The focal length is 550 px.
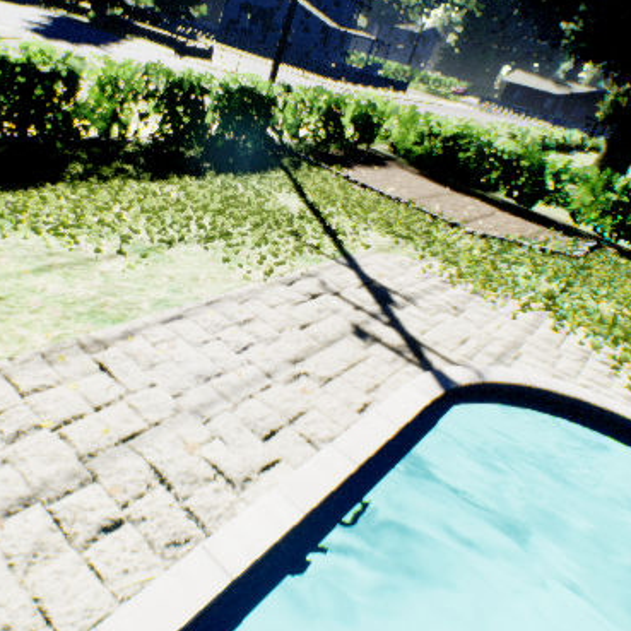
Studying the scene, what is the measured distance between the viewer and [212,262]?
7.58 meters

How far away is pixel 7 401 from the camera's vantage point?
4174 millimetres

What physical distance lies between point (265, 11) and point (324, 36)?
22.7 ft

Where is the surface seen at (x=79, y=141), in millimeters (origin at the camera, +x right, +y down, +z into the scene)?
(-4824, -3563, 10186)

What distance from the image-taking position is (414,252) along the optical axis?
35.8ft

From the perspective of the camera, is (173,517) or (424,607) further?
(424,607)

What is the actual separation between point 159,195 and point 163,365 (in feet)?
15.9

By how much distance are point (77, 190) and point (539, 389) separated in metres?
7.11

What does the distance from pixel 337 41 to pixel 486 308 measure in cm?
6157

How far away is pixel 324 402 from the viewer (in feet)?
18.7

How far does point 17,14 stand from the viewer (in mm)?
27115

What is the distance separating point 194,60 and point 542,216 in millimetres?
21750

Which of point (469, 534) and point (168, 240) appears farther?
point (469, 534)

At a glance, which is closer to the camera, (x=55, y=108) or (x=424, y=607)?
(x=424, y=607)

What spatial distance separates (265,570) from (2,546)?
1.97m

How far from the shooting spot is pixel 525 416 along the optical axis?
7859 millimetres

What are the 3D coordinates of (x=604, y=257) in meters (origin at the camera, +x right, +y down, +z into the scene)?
(7.14, -1.64, 15.25)

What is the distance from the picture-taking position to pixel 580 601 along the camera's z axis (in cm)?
877

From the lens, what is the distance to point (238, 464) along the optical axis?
4.58 m

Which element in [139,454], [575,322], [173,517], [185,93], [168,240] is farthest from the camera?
[185,93]

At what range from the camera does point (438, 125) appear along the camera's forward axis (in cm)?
1843

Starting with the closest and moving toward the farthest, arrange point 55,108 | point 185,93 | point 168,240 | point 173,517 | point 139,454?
1. point 173,517
2. point 139,454
3. point 168,240
4. point 55,108
5. point 185,93

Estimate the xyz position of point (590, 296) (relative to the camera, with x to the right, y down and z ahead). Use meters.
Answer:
(5.21, -0.50, 11.77)
